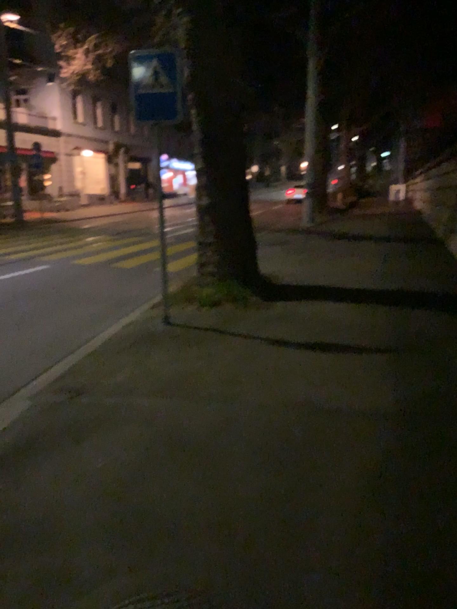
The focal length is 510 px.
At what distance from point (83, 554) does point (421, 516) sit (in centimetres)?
157

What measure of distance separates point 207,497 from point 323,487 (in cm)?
62

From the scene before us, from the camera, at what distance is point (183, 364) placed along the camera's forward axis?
4730 millimetres

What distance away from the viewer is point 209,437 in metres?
3.29

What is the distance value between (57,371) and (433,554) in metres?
3.53

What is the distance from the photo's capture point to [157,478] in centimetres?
285

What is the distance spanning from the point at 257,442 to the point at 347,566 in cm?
113

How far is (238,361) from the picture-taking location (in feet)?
15.6

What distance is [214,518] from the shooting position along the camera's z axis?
8.16ft

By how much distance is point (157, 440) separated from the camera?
3.29m

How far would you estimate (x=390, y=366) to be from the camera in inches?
173

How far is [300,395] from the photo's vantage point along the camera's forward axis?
392 centimetres

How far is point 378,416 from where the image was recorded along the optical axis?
11.4 ft

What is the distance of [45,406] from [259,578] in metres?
2.40

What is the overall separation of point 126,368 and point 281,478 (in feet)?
7.41

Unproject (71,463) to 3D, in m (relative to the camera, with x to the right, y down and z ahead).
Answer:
(-0.93, 0.99, 3.04)

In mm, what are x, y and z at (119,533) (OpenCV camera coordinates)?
(-511, 1109, 2412)

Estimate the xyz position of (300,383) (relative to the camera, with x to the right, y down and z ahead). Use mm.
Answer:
(589, 694, 4164)
